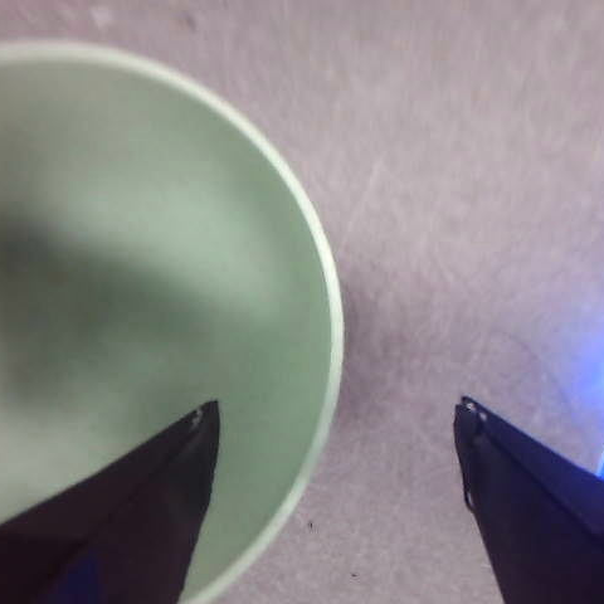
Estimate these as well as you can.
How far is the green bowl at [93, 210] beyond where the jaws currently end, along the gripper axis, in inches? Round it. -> 3 in
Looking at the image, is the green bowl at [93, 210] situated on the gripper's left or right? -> left
